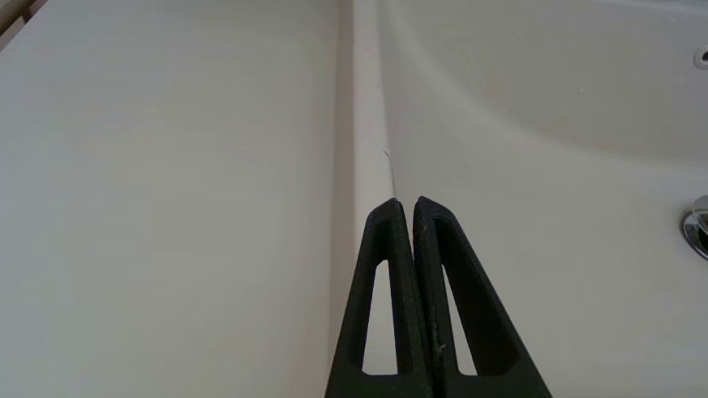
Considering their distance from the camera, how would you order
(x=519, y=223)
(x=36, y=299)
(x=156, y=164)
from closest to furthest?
(x=36, y=299) < (x=156, y=164) < (x=519, y=223)

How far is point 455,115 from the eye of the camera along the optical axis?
41.7cm

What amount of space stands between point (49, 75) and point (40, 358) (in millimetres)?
207

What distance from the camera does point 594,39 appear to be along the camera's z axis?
1.327 feet

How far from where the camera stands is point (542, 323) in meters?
0.315

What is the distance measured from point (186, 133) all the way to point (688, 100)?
0.389 meters

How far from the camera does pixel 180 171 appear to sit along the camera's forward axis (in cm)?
29.2

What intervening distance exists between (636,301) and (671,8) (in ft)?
0.732

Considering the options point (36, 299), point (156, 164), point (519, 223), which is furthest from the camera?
point (519, 223)

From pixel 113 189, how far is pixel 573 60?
341 millimetres

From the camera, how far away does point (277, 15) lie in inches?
17.18

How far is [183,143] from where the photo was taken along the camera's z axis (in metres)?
0.309

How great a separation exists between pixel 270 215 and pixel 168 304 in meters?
0.071

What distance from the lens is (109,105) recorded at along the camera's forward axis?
32.7cm

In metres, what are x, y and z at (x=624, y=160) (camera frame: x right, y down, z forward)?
(0.232, -0.033, 0.446)

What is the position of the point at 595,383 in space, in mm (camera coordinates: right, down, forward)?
(139, 106, 290)

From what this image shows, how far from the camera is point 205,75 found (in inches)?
14.23

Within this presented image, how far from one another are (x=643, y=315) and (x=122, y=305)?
1.017 feet

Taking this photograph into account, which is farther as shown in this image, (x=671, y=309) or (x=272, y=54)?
(x=272, y=54)

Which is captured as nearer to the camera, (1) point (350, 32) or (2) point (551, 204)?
(1) point (350, 32)

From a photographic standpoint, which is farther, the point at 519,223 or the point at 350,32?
the point at 519,223

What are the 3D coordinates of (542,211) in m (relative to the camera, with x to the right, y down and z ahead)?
(0.140, 0.010, 0.388)

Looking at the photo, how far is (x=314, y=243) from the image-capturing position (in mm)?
266
